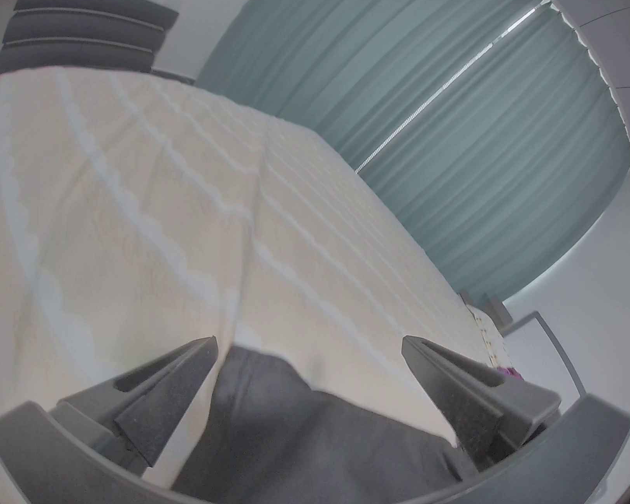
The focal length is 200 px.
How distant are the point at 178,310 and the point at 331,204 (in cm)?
34.4

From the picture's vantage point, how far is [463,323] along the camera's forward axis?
28.68 inches

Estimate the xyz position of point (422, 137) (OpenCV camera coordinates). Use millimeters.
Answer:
(695, -725, 1091)

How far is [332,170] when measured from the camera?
64.1cm

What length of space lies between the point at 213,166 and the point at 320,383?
0.762 feet

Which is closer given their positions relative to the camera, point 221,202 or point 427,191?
point 221,202

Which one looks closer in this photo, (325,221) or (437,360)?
(437,360)

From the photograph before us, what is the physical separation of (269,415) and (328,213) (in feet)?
1.023

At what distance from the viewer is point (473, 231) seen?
1.242 meters

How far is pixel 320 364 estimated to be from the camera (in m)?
0.144

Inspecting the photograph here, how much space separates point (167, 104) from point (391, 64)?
1417mm

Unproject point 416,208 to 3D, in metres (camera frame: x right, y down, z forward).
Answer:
(0.704, -0.300, 1.291)

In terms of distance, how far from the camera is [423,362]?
7.4 cm

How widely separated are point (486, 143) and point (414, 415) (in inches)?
61.64

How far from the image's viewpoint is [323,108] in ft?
3.854

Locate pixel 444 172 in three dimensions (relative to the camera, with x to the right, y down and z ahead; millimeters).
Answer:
(860, -515, 1144)

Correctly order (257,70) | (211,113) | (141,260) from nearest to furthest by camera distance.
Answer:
(141,260), (211,113), (257,70)

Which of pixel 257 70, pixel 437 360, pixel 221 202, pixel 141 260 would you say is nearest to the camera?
pixel 437 360

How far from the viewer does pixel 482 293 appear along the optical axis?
4.757 ft

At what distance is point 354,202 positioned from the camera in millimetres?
554

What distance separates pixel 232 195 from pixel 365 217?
0.418 m

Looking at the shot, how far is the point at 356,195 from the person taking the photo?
0.638 m
